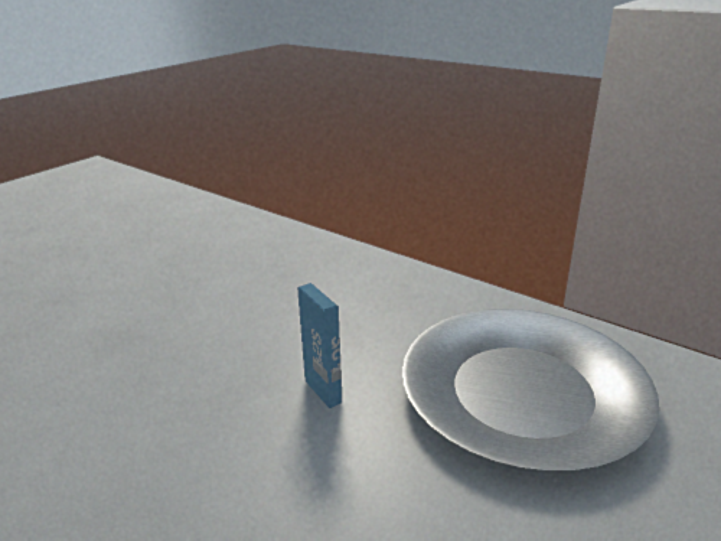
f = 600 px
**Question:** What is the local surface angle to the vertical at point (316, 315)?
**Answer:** around 1°

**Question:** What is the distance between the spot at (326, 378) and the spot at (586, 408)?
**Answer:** around 0.167 metres

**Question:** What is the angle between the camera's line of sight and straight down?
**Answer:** around 61°

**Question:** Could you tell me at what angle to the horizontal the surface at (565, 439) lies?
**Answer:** around 22°

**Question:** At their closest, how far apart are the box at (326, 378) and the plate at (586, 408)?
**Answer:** around 0.040 metres

